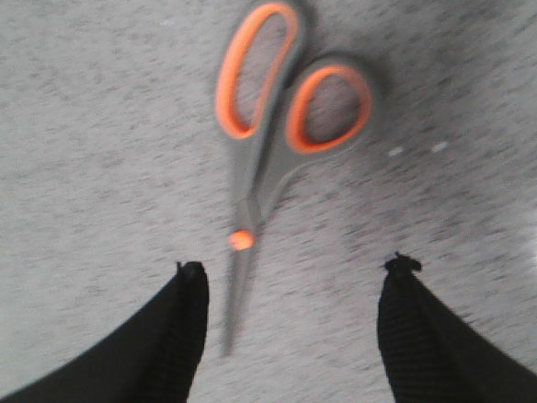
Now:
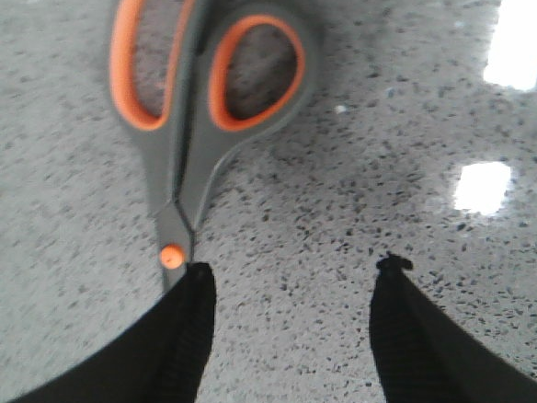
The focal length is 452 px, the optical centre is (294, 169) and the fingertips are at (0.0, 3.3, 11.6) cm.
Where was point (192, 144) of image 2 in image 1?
[268, 156]
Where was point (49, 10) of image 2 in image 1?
[179, 33]
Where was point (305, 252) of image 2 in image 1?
[350, 263]
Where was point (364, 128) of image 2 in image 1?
[414, 171]
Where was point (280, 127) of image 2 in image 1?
[342, 157]
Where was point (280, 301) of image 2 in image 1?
[324, 298]
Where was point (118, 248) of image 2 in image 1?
[201, 223]
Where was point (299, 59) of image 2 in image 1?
[363, 106]
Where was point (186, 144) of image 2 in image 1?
[264, 155]
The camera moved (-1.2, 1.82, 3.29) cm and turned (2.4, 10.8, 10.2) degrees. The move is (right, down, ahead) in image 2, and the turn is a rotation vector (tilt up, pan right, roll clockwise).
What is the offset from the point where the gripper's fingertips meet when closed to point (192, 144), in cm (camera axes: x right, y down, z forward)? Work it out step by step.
Match in image 1: (268, 156)
Lens distortion: small
Without the rotation = (268, 156) rotated by (-2.4, -10.8, -10.2) degrees = (181, 187)
Disparity in y = 187 − 144 = 43 px
Pixels from centre = 187 − 169 = 18 px
Depth = (focal length × move down − pixels from centre × move ahead) ÷ disparity = (452 × 1.82 − 18 × 3.29) ÷ 43 = (822.64 − 59.22) ÷ 43 = 763.42 ÷ 43 = 17.8 cm
Right of the camera = (x − centre x) × depth ÷ focal length = (192 − 294) × 17.8 ÷ 452 = -4.0 cm
Down from the camera = (y − centre y) × depth ÷ focal length = (144 − 169) × 17.8 ÷ 452 = -1.0 cm
Offset = (right, down, depth) − fingertips = (-4.0, -1.0, 17.8) − (0.0, 3.3, 11.6) = (-4.0, -4.3, 6.2) cm
Between the fingers? no
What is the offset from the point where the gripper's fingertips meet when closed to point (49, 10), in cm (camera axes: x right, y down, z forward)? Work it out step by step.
Match in image 1: (179, 33)
Lens distortion: small
Without the rotation = (179, 33) rotated by (-2.4, -10.8, -10.2) degrees = (62, 76)
Disparity in y = 76 − 10 = 66 px
Pixels from centre = 76 − 169 = -93 px
Depth = (focal length × move down − pixels from centre × move ahead) ÷ disparity = (452 × 1.82 − (-93) × 3.29) ÷ 66 = (822.64 − (-305.97)) ÷ 66 = 1128.61 ÷ 66 = 17.1 cm
Right of the camera = (x − centre x) × depth ÷ focal length = (49 − 294) × 17.1 ÷ 452 = -9.3 cm
Down from the camera = (y − centre y) × depth ÷ focal length = (10 − 169) × 17.1 ÷ 452 = -6.0 cm
Offset = (right, down, depth) − fingertips = (-9.3, -6.0, 17.1) − (0.0, 3.3, 11.6) = (-9.3, -9.3, 5.5) cm
Between the fingers? no
